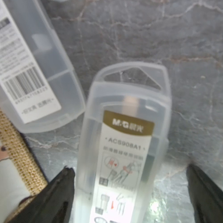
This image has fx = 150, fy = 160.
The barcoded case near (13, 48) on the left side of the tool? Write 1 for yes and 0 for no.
1
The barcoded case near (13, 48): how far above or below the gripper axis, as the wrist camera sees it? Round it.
up 7 centimetres
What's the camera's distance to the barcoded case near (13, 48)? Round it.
7 centimetres
